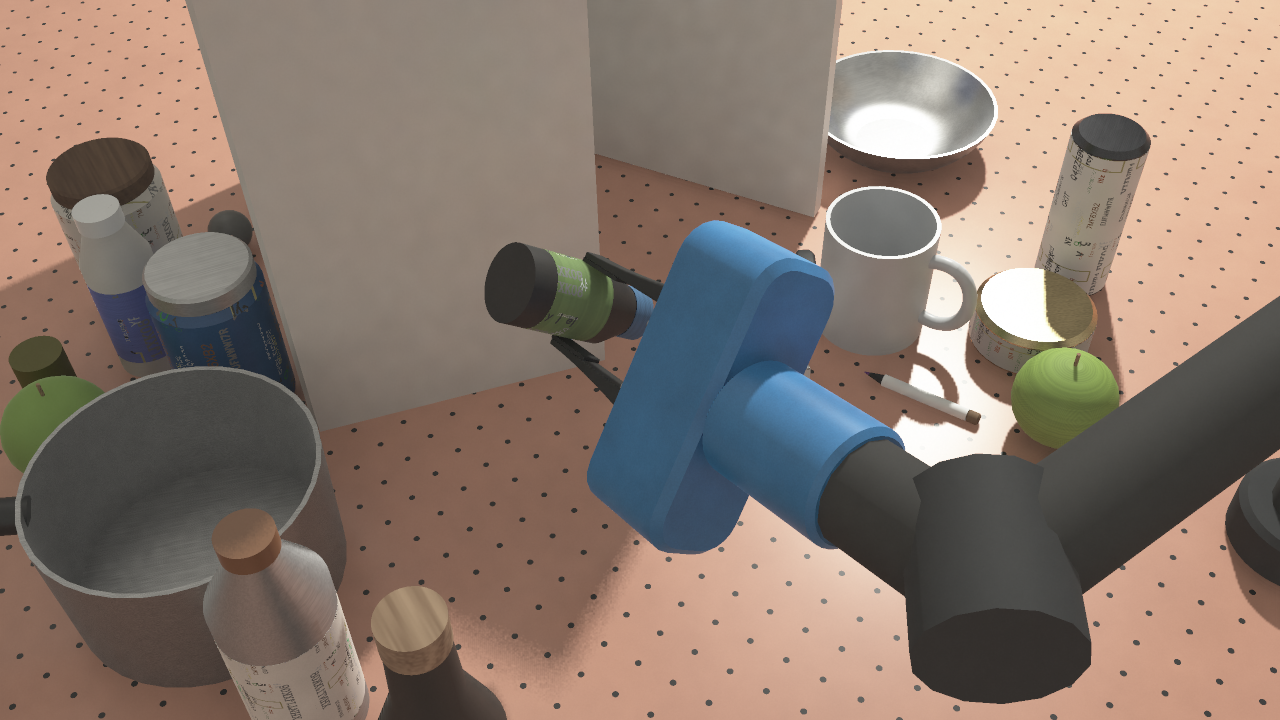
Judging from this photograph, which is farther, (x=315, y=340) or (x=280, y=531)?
(x=315, y=340)

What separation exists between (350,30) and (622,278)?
0.197 meters

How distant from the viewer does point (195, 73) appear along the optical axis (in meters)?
1.188

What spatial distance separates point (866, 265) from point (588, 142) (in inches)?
8.35

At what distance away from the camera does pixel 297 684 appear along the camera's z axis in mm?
648

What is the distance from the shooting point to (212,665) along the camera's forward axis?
72.2 centimetres

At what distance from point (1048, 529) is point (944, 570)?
1.71 inches

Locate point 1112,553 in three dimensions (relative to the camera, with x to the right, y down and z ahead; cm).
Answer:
(17.8, 7.3, 47.8)

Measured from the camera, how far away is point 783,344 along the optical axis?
1.921 feet

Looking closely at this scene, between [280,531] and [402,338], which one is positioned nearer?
[280,531]

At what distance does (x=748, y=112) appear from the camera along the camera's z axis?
981mm

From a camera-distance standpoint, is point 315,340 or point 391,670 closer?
point 391,670

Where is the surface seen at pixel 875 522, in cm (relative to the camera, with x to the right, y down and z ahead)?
(9.3, 6.4, 50.1)

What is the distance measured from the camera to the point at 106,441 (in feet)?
2.570

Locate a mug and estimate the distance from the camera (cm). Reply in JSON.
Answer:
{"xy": [886, 284], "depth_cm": 86.5}

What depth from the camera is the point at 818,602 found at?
76.8cm

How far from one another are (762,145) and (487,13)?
0.350 metres

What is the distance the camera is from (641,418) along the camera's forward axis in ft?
1.976

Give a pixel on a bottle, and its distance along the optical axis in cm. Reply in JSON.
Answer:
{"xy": [562, 296], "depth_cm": 66.4}
